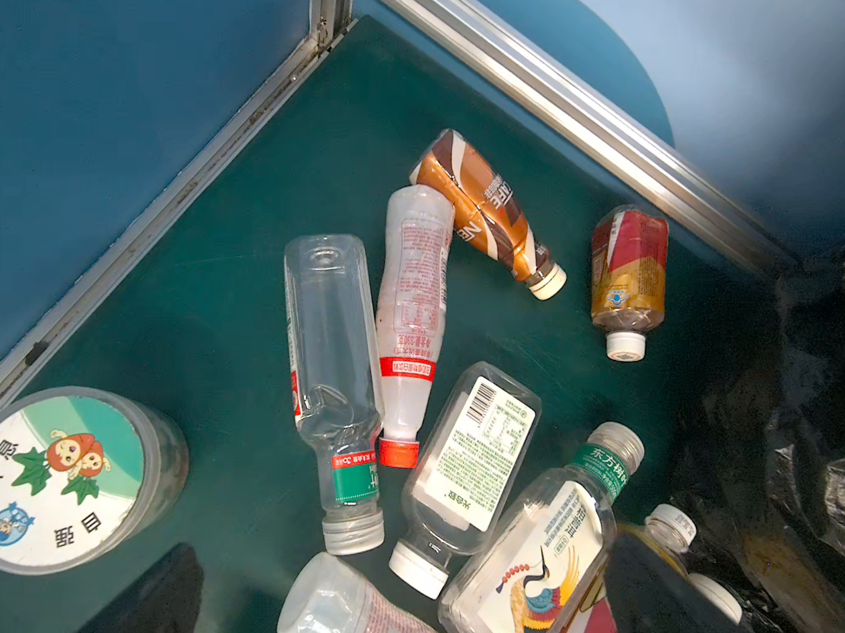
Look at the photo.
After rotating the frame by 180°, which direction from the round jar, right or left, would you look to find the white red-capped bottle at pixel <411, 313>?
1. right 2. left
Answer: 2
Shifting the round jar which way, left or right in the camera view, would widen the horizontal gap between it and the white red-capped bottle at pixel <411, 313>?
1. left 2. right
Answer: 1
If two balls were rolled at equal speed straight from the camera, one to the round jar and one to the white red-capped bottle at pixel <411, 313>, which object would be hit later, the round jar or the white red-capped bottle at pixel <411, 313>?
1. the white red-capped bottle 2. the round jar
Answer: 1
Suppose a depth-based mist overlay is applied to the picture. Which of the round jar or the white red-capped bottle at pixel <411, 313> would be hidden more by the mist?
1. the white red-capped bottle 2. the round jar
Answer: 1
